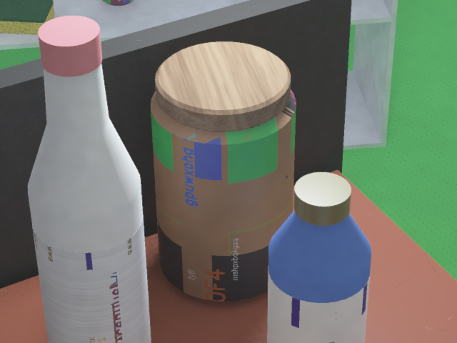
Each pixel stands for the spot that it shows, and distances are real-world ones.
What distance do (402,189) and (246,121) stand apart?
1.352 meters

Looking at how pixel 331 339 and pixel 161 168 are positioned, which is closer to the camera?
pixel 331 339

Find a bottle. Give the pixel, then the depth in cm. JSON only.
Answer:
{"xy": [318, 267], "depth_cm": 64.1}

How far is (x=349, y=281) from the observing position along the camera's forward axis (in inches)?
25.45

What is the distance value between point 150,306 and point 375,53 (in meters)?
1.383

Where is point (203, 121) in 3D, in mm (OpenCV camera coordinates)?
(-14, -29, 688)

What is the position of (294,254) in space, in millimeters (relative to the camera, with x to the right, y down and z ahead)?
(35, 44, 645)

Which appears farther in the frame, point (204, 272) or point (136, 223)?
point (204, 272)

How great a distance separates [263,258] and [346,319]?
0.103 m

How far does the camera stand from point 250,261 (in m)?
0.747

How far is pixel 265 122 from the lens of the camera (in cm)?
69.7

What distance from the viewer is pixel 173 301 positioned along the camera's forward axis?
77.2cm

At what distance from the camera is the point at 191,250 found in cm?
74.5

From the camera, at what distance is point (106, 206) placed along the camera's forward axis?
62.2cm

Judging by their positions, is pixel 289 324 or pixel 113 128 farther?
pixel 289 324

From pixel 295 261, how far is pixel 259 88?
0.370 ft

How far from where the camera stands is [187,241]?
742 mm

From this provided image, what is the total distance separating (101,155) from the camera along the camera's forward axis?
0.615 metres
